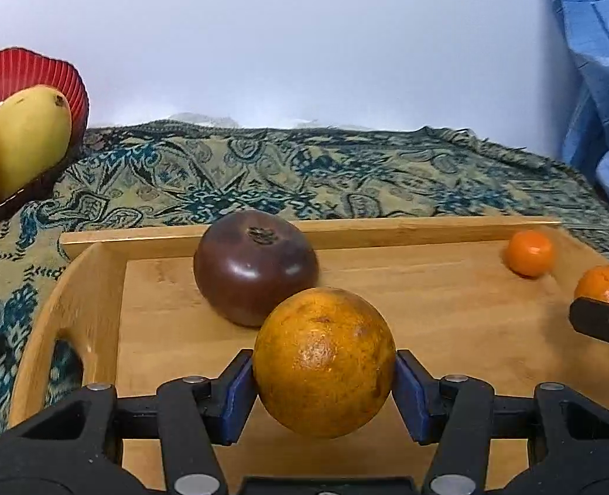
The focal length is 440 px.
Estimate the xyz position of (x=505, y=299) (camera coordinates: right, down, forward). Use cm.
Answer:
(13.4, 3.5, 26.9)

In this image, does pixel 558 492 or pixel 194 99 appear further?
pixel 194 99

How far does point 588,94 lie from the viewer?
0.607m

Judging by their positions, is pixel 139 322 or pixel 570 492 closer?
pixel 570 492

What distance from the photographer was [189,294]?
0.800ft

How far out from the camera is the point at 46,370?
160 millimetres

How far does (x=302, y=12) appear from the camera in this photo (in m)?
0.520

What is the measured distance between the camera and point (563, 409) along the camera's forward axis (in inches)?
3.10

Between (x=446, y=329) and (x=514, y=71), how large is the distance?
22.43 inches

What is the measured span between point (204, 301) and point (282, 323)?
118 millimetres

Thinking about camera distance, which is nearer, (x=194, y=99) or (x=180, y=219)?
(x=180, y=219)

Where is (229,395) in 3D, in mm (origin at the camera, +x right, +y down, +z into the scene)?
(-20, 39, 110)

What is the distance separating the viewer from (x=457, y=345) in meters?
0.233

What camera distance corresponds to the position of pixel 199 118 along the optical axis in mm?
562

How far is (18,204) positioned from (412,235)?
1.026 feet

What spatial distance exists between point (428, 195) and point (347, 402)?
1.006 ft

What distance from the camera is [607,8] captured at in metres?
0.503

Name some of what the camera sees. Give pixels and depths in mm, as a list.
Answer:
- red bowl (37, 72): 377 mm
- wooden tray (447, 330): 244 mm
- mango (28, 139): 296 mm
- dark purple fruit (255, 268): 210 mm
